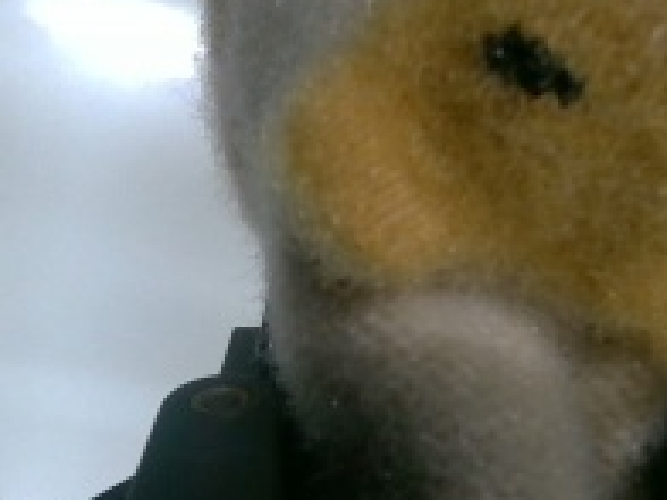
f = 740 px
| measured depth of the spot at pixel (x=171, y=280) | 213 millimeters |
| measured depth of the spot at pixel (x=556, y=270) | 68 millimeters |
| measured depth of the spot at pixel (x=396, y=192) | 67 millimeters |
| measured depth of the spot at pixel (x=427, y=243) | 68 millimeters |
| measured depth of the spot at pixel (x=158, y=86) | 218 millimeters |
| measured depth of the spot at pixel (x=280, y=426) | 77 millimeters |
